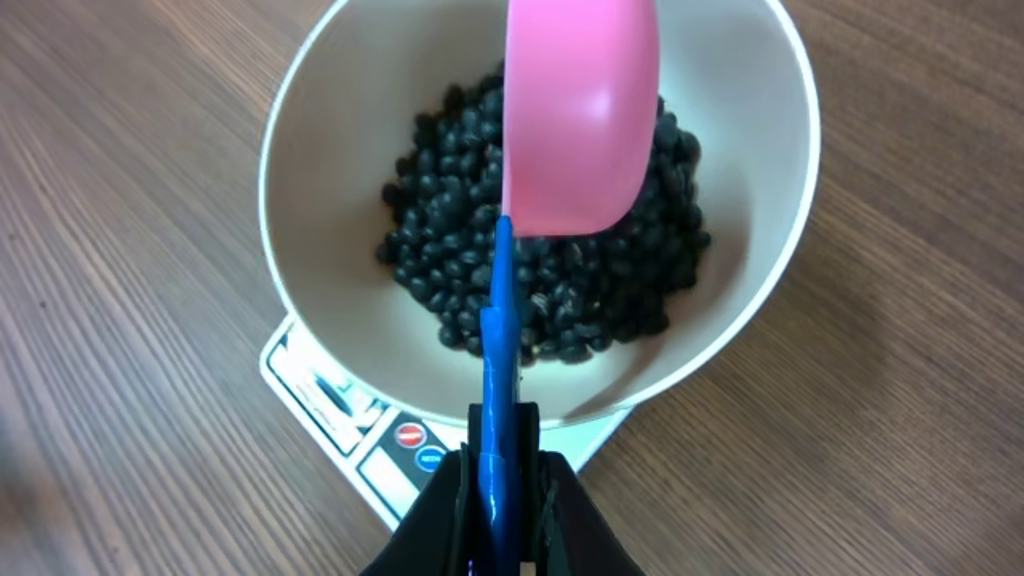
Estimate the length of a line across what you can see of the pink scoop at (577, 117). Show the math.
True span: about 3.3 cm
Endpoints: (504, 116), (654, 119)
Apparent span = sqrt((654 - 504)^2 + (119 - 116)^2) = 150 px
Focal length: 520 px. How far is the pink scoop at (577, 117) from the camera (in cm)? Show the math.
Distance from the camera = focal length * true span / apparent span = 520 * 3.3 / 150 = 11.4 cm
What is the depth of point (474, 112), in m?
0.21
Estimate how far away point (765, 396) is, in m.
0.21
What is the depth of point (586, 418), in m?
0.13
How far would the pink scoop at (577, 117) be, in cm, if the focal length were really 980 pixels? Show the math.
Distance from the camera = focal length * true span / apparent span = 980 * 3.3 / 150 = 21.6 cm
